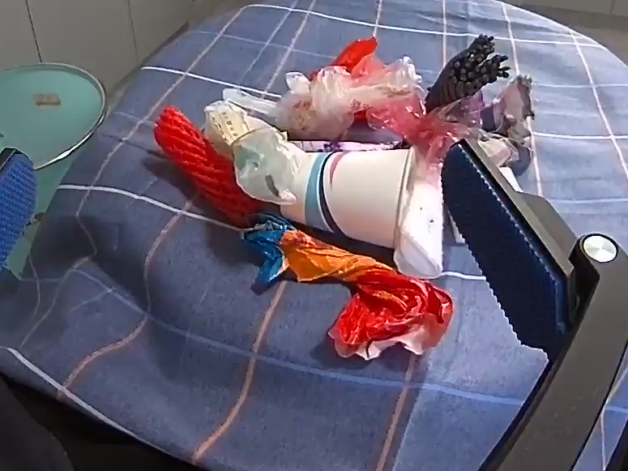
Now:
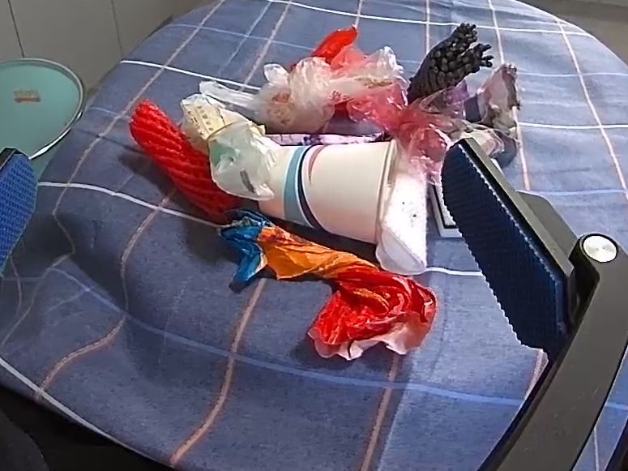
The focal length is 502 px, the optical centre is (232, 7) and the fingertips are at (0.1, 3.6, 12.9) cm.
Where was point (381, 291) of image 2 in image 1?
[399, 293]
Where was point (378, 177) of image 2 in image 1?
[396, 184]
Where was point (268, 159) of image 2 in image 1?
[293, 164]
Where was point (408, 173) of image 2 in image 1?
[426, 180]
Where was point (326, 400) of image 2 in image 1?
[344, 400]
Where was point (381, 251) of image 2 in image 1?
[399, 256]
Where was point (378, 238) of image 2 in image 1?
[396, 243]
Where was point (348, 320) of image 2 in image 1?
[367, 321]
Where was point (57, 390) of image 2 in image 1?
[80, 388]
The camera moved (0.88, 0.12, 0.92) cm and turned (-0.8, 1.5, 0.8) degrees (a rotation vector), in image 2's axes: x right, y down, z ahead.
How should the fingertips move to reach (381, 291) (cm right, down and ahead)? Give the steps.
In image 1: (399, 293)
Lens distortion: too large to triangulate
Depth ≈ 24.3 cm
Right of the camera ≈ 8.5 cm
Down from the camera ≈ 16.1 cm
Offset = (right, down, depth) - fingertips = (8.5, 16.1, 24.3) - (0.1, 3.6, 12.9) = (8.4, 12.5, 11.4) cm
Is that point where the fingertips would close? no
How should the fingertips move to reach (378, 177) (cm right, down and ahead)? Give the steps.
In image 1: (396, 184)
Lens distortion: too large to triangulate
Depth ≈ 29.5 cm
Right of the camera ≈ 9.2 cm
Down from the camera ≈ 10.8 cm
Offset = (right, down, depth) - fingertips = (9.2, 10.8, 29.5) - (0.1, 3.6, 12.9) = (9.1, 7.2, 16.6) cm
Is that point where the fingertips would close? no
